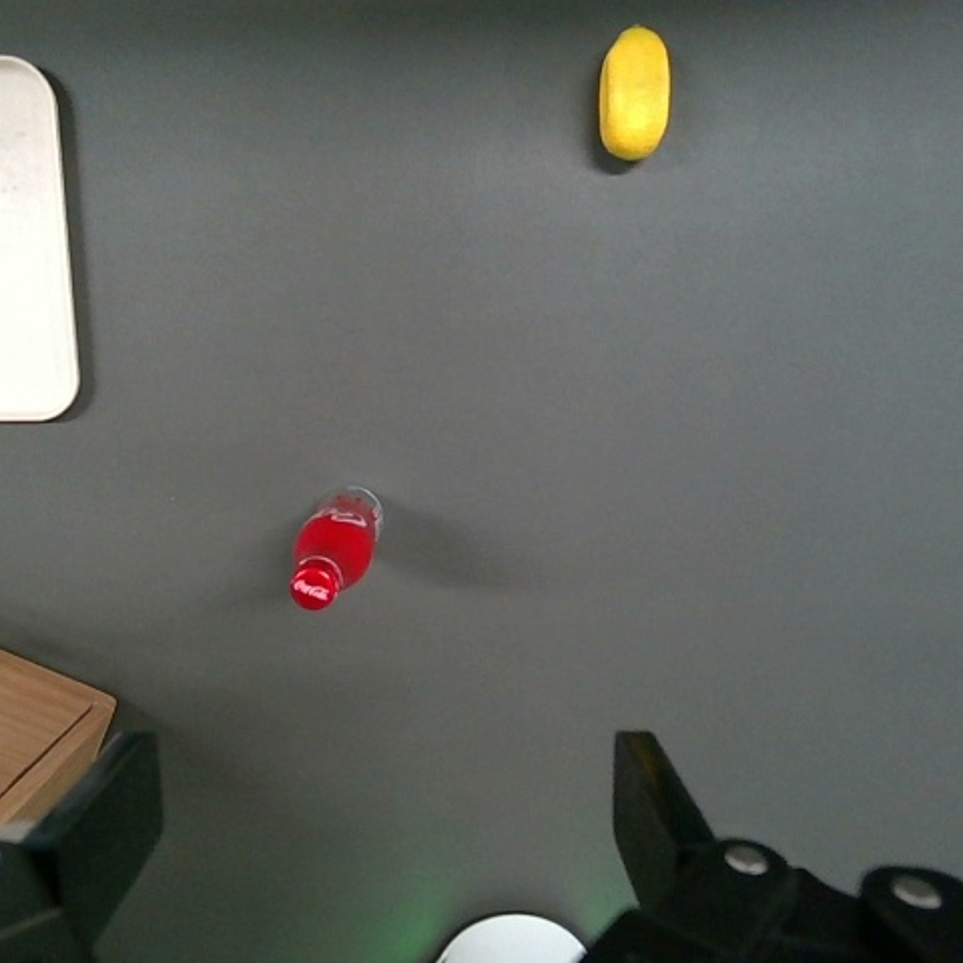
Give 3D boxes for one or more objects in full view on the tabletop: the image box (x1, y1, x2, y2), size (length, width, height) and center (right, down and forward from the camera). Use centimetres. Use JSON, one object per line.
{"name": "red coca-cola bottle", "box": [291, 486, 383, 610], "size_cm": [4.8, 3.8, 20.7], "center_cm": [-9.5, 3.3, 52.7]}

